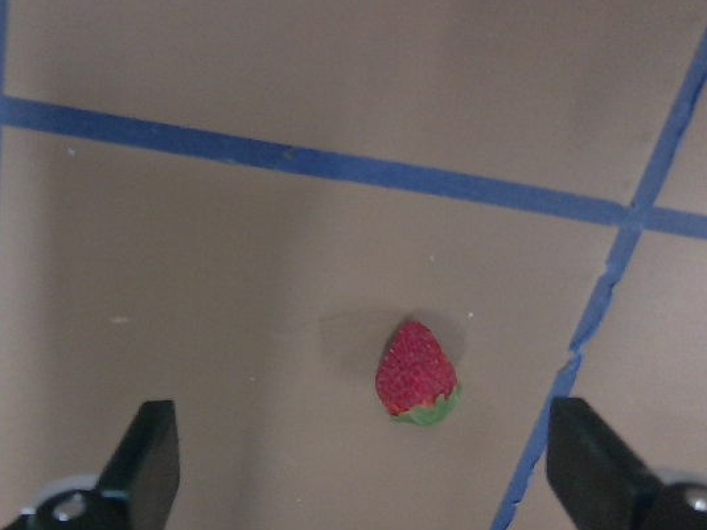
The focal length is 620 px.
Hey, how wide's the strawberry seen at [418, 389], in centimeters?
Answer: 3.0
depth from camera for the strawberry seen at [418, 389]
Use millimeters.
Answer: 232
